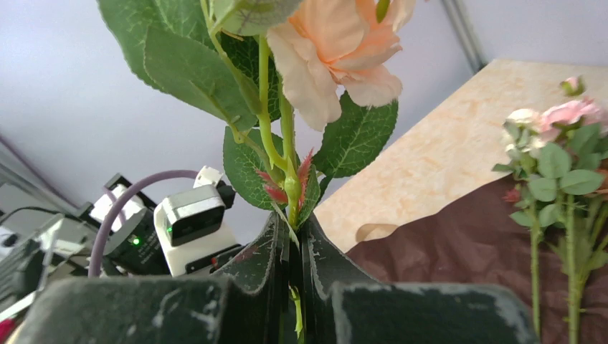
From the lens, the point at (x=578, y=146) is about 41.3 cm away.
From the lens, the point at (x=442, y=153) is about 66.9 cm away.
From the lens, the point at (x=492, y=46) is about 76.0 cm away.
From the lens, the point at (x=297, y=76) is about 8.9 cm away.
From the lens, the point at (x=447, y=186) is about 59.9 cm away.
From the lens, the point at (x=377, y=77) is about 9.9 cm away.
